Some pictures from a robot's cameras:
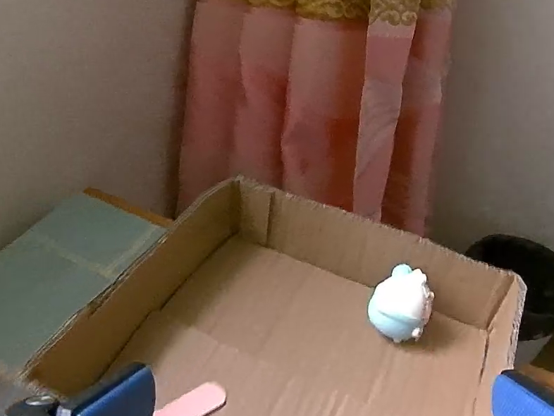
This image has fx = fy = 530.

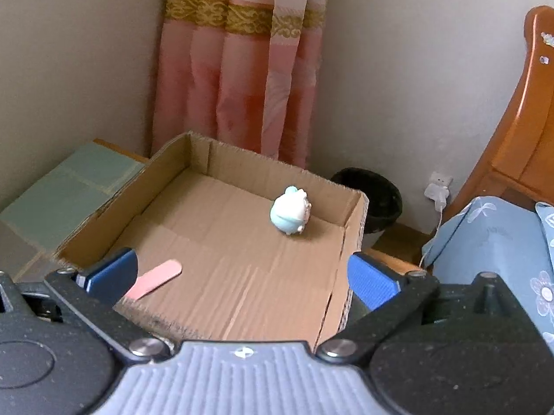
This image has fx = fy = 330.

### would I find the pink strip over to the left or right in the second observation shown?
left

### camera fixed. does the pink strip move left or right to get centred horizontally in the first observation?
right

